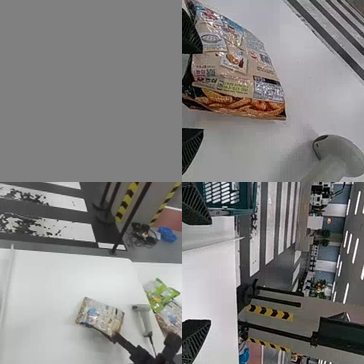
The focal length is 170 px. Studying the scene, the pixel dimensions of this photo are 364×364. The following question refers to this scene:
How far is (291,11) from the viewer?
0.60 m

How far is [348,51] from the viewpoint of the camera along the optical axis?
2934 mm

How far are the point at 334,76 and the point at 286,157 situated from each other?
315 mm

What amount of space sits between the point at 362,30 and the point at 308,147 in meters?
4.84

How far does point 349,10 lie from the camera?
16.319 feet

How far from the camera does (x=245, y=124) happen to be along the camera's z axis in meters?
0.26

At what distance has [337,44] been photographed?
9.422 feet

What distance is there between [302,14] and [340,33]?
92.9 cm

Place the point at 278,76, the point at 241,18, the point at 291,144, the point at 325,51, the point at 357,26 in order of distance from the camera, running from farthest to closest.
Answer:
1. the point at 357,26
2. the point at 325,51
3. the point at 241,18
4. the point at 278,76
5. the point at 291,144

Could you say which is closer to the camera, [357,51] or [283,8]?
[283,8]

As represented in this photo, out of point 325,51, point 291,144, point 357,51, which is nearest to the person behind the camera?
point 291,144

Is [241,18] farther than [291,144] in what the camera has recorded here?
Yes

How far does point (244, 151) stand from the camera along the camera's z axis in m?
0.23

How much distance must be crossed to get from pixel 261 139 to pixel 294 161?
0.216 feet

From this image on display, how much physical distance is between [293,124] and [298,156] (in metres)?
0.06

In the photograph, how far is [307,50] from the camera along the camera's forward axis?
1.624 feet

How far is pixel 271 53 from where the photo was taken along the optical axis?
396 millimetres

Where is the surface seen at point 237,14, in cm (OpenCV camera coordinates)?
(-9.4, -20.0, 41.9)

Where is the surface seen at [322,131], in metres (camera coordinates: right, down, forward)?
(0.099, 0.081, 0.338)

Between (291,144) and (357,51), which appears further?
(357,51)

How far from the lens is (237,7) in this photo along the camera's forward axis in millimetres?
437

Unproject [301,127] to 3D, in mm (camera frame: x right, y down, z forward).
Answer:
(52, 69, 312)

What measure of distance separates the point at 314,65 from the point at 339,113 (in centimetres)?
14.5
